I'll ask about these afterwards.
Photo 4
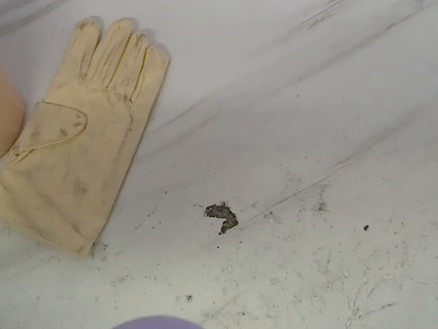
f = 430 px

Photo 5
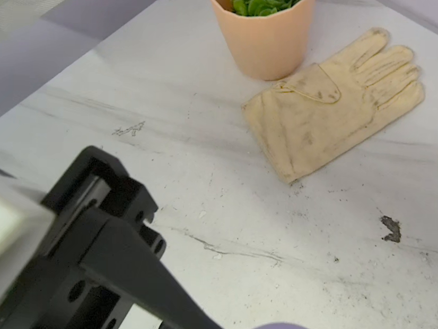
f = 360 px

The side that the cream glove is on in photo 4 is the left.
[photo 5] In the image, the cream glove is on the right.
